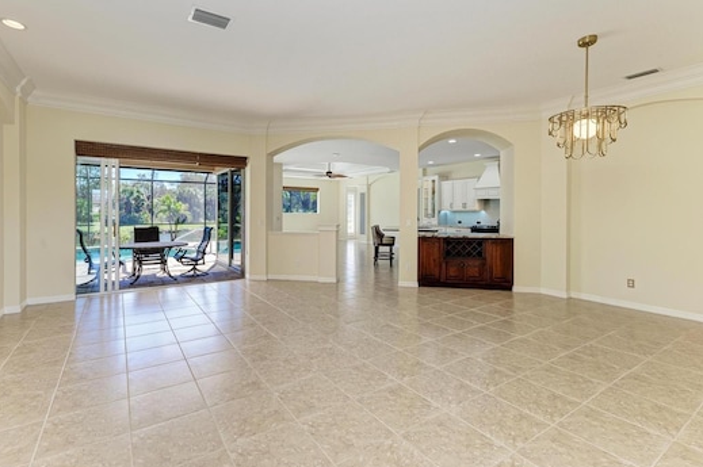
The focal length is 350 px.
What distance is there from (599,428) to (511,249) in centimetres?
406

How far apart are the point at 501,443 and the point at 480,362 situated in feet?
3.76

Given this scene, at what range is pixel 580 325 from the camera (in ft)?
14.7

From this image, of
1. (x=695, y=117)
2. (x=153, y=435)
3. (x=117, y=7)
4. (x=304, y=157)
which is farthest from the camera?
(x=304, y=157)

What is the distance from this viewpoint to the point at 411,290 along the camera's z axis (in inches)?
244

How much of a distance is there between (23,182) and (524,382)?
620 centimetres

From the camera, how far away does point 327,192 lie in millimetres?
15344

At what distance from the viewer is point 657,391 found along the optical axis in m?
2.93

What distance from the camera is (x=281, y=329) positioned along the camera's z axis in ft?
13.2

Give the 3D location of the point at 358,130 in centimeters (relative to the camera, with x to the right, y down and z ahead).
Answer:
(9, -189, 637)

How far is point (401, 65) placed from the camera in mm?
4010

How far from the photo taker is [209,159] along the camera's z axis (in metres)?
6.14

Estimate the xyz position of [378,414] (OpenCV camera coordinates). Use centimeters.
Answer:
(16, 119, 244)

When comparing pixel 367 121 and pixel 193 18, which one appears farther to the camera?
pixel 367 121

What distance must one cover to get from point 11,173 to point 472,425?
5.71 m

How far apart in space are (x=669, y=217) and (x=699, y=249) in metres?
0.47

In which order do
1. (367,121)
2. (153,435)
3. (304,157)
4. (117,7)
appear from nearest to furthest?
(153,435)
(117,7)
(367,121)
(304,157)

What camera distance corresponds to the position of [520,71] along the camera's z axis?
4.30 m

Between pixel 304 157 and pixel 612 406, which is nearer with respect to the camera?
pixel 612 406

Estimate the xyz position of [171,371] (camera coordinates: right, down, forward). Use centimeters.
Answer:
(-152, 115, 292)

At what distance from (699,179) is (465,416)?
4515 mm

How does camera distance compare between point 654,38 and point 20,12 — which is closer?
point 20,12

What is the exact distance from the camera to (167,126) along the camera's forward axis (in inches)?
220
